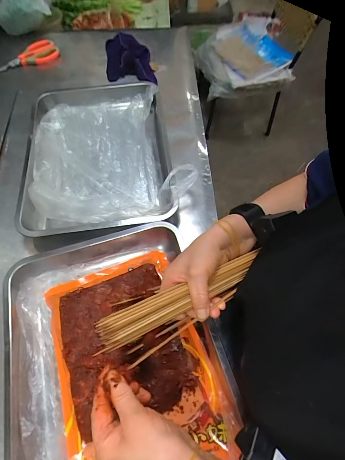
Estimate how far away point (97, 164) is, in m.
0.54
